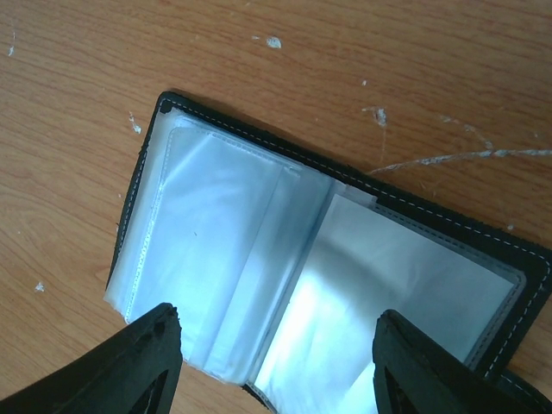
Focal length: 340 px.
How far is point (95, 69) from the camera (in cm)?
15.7
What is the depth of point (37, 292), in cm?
19.1
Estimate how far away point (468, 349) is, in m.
0.096
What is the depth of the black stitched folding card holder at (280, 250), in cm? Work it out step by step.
Physical size: about 15.8 cm
Opposite edges: (123, 210), (503, 369)
Apparent size = sqrt((503 - 123)^2 + (369 - 210)^2) = 412 px
Depth = focal length * physical size / apparent size = 340 * 15.8 / 412 = 13.0 cm
